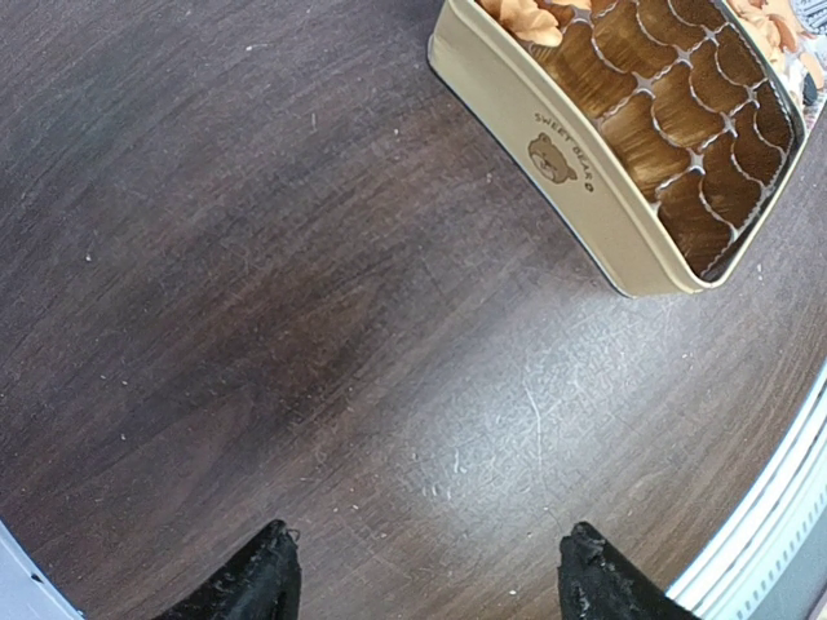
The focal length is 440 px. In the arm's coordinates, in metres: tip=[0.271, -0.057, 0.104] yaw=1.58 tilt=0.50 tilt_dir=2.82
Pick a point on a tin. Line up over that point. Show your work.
Tin: at (607, 220)
Where the gripper would land: (390, 450)
Offset right in the image ≈ 0.092 m
Offset up in the image ≈ 0.102 m
Image right, in the arm's axes = (cos(yaw), sin(yaw)) = (cos(1.58), sin(1.58)) = (-0.009, 1.000)
Image up, in the arm's axes = (-sin(yaw), cos(yaw)) = (-1.000, -0.009)
Move = offset right · image right + offset up · image up = 0.092 · (-0.009, 1.000) + 0.102 · (-1.000, -0.009) = (-0.103, 0.091) m
Target = tip + move = (0.271, -0.057) + (-0.103, 0.091) = (0.168, 0.034) m
Distance to move = √((-0.103)² + 0.091²) = 0.137 m
Lined up before moving (within 0.02 m)? 0.137 ≥ 0.02, so no
